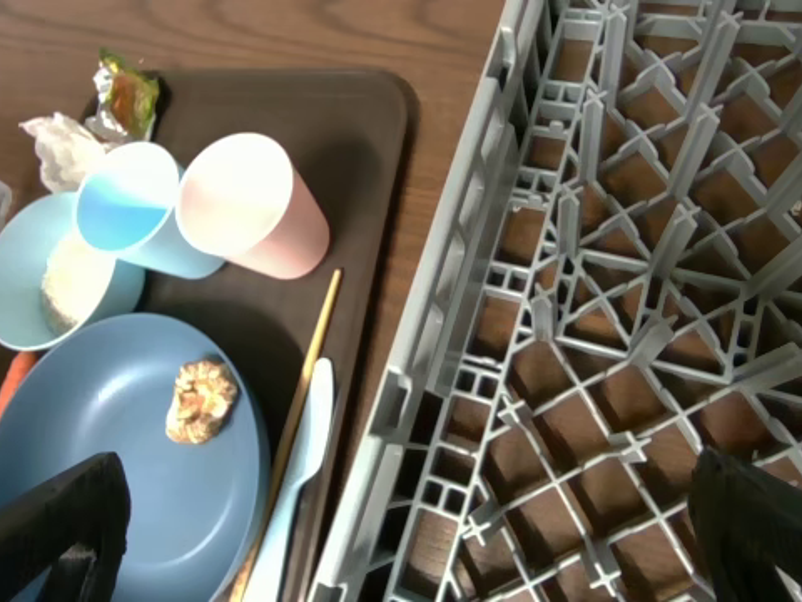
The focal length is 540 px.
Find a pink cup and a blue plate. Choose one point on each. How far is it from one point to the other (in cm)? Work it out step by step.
Pink cup: pixel (249, 216), depth ≈ 36.5 cm
Blue plate: pixel (91, 402), depth ≈ 38.2 cm
Gap in the image plane ≈ 17.5 cm
Depth gap = 38.2 - 36.5 = 1.7 cm
Straight-line distance = √(gap in the image plane² + depth gap²) = √(17.5² + 1.7²) = 17.6 cm
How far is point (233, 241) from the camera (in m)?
0.341
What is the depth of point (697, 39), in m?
0.352
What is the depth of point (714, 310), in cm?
29.3
